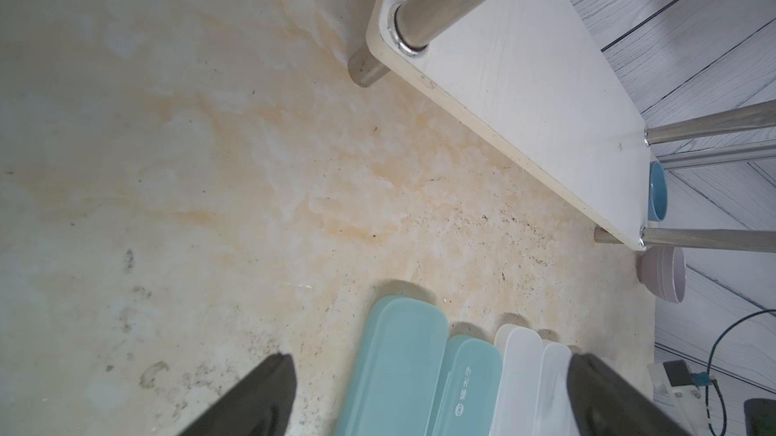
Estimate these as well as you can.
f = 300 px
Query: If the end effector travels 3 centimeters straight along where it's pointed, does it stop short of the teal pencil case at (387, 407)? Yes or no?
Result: yes
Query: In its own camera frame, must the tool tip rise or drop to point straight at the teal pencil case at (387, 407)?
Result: down
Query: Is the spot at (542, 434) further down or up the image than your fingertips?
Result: down
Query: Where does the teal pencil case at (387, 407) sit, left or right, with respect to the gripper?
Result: left
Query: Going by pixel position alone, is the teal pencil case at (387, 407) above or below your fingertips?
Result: below
